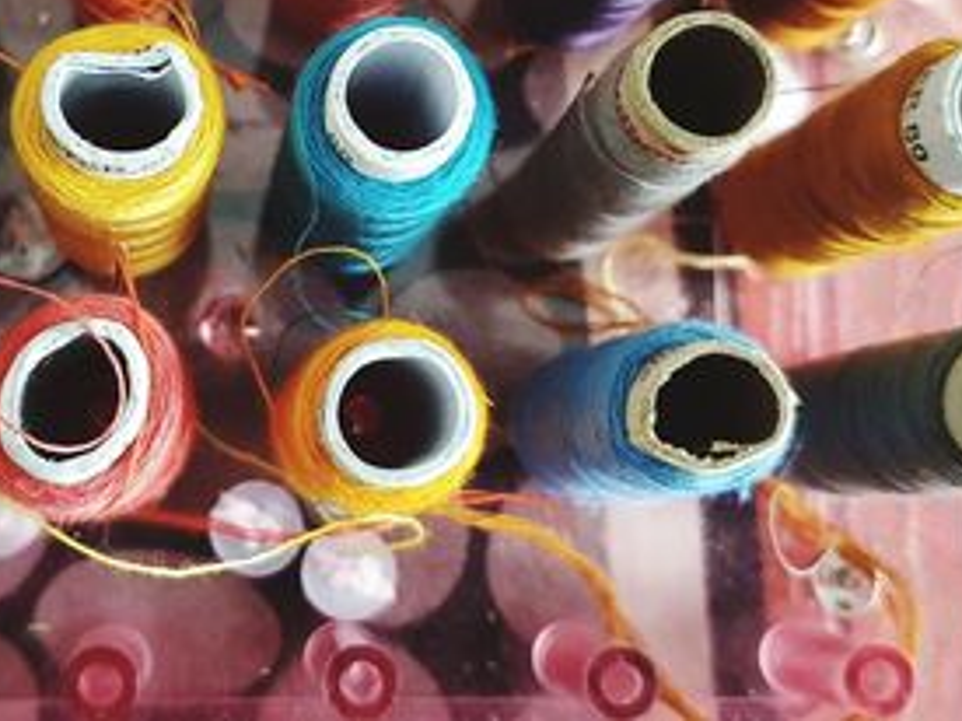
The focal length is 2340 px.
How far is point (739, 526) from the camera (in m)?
0.309
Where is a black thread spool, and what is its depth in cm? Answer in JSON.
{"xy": [949, 414], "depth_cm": 26.0}
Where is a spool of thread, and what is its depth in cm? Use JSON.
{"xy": [904, 155], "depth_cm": 26.6}
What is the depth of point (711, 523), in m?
0.310
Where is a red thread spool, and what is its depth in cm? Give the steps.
Location: (85, 411)
Opposite edges: (12, 498), (159, 323)
Size in the image = √((159 - 12)² + (498 - 323)²) = 229 px
Real size ≈ 2.5 cm
Distance from the camera = focal length × real size / size in the image = 2340 × 2.5 / 229 = 25.5 cm
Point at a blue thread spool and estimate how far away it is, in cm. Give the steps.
Location: (655, 414)
Opposite edges: (508, 432), (795, 400)
Size in the image = √((795 - 508)² + (432 - 400)²) = 289 px
Real size ≈ 3.2 cm
Distance from the camera = focal length × real size / size in the image = 2340 × 3.2 / 289 = 25.9 cm
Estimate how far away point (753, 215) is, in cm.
30.4
